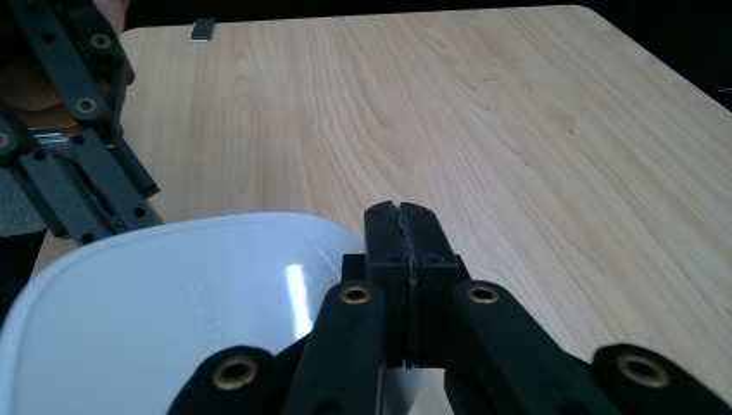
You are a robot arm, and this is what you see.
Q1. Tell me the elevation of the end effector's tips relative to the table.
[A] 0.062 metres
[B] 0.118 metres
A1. [B]

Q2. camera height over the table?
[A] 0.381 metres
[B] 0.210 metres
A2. [B]

